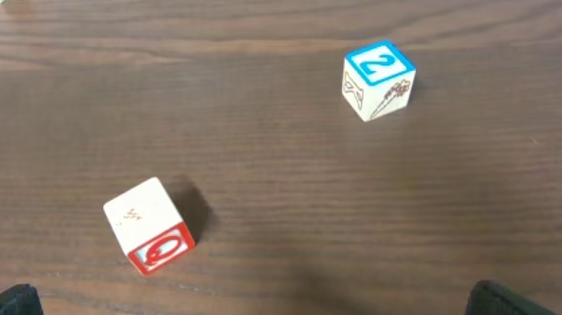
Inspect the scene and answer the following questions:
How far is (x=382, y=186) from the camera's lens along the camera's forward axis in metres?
0.237

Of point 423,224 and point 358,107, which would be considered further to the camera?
point 358,107

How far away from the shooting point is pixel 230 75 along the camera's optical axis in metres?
0.293

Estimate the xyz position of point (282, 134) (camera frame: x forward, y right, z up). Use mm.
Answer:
(261, 0, 14)

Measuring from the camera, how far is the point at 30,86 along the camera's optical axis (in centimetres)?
29.9

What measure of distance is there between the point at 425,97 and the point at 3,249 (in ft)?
0.850

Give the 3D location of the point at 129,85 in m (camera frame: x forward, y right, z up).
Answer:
(0.293, -0.105, 0.050)

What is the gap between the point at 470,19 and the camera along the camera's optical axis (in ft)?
1.025

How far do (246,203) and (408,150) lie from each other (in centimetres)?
9.6

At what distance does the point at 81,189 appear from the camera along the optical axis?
24.5cm

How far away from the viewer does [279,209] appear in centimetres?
23.2

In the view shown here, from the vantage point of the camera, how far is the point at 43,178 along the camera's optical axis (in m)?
0.251

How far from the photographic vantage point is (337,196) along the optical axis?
0.235 m

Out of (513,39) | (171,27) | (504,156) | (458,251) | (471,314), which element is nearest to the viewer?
(471,314)

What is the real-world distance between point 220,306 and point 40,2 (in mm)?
313

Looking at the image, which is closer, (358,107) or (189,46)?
(358,107)

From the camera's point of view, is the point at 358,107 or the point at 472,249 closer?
the point at 472,249

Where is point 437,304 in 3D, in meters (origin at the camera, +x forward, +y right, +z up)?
(0.200, 0.070, -0.066)

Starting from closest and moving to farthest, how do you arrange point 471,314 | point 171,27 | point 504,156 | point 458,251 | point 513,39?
1. point 471,314
2. point 458,251
3. point 504,156
4. point 513,39
5. point 171,27

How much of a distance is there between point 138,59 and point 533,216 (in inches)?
10.34

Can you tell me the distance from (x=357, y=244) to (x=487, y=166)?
0.280 ft

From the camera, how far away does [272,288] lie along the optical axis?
0.681 feet

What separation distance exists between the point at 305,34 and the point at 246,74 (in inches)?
2.20
